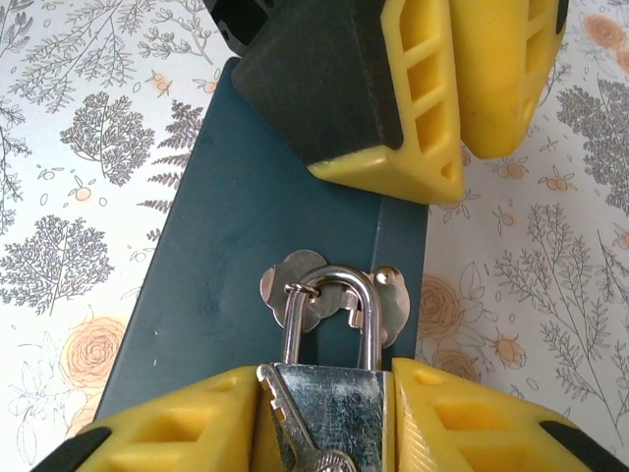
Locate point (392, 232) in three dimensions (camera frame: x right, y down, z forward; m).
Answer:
(0.022, -0.001, 0.113)

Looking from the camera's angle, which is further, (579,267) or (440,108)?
(579,267)

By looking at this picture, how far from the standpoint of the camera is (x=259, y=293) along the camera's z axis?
10.6cm

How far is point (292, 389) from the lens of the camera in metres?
0.081

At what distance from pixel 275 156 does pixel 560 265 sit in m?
0.233

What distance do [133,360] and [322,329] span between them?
4.9 cm

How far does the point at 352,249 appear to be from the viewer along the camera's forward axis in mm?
111

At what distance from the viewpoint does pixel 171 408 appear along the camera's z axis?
0.071m

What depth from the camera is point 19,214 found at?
0.230 meters

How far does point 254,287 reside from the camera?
0.349ft

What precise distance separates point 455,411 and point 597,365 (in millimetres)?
230

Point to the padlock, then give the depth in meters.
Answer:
[343,397], 0.080 meters

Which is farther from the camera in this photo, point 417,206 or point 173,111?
point 173,111

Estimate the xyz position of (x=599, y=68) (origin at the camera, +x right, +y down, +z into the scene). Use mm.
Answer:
(250, -148, 337)

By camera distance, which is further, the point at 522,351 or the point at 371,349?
the point at 522,351

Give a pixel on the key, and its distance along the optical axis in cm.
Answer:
(294, 423), 7.7 cm

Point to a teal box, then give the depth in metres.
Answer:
(256,226), 0.112 metres

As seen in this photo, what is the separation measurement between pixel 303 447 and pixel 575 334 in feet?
0.787

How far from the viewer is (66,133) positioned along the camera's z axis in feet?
0.830

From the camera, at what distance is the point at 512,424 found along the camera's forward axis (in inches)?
2.45
